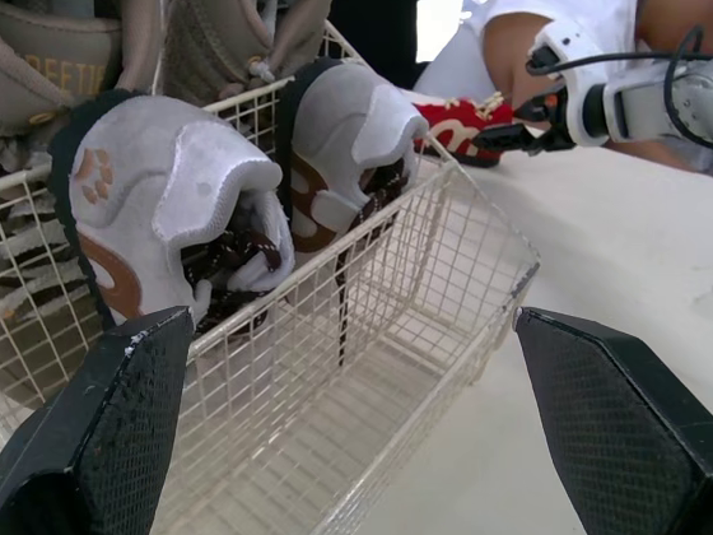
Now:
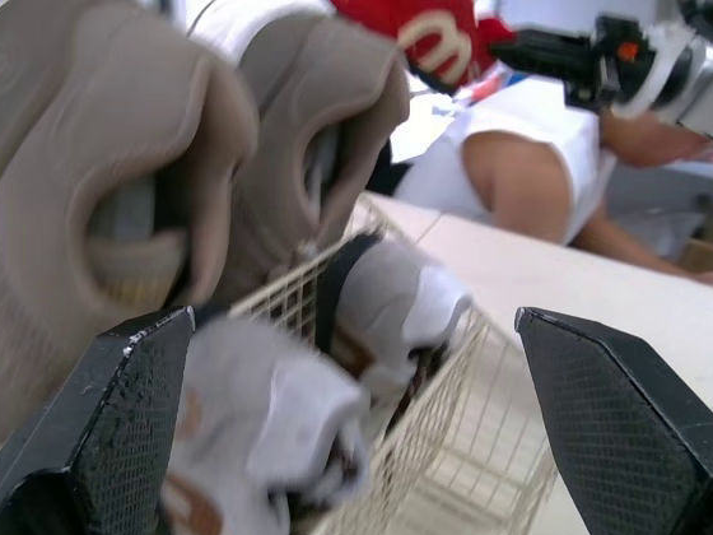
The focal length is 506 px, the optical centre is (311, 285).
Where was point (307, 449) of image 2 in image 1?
[208, 206]
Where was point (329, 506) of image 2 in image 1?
[253, 292]
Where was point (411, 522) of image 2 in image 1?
[372, 369]
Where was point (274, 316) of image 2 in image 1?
hidden
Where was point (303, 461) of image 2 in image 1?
[205, 215]
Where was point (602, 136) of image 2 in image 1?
[642, 23]
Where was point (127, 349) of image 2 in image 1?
on the gripper
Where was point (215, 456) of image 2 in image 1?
[126, 217]
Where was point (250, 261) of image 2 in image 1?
[199, 76]
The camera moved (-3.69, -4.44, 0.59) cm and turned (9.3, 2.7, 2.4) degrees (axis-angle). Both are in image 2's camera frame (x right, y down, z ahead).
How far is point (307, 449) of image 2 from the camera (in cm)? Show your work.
In image 1: (208, 206)
Lens distortion: small
With the camera's turn undone = (208, 206) rotated by (-9.3, -2.7, -2.4) degrees = (183, 293)
Disparity in y = 293 - 449 = -156 px
Pixels from centre = 293 - 285 = 8 px
Depth = (focal length * move down - pixels from centre * move ahead) / disparity = (506 * (-4.44) - 8 * 0.59) / (-156) = (-2246.64 - 4.72) / (-156) = -2251.36 / (-156) = 14.4 cm
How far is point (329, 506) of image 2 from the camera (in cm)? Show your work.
In image 1: (253, 292)
Lens distortion: small
With the camera's turn undone = (253, 292) rotated by (-9.3, -2.7, -2.4) degrees = (230, 378)
Disparity in y = 378 - 506 = -128 px
Pixels from centre = 378 - 285 = 93 px
Depth = (focal length * move down - pixels from centre * move ahead) / disparity = (506 * (-4.44) - 93 * 0.59) / (-128) = (-2246.64 - 54.87) / (-128) = -2301.51 / (-128) = 18.0 cm
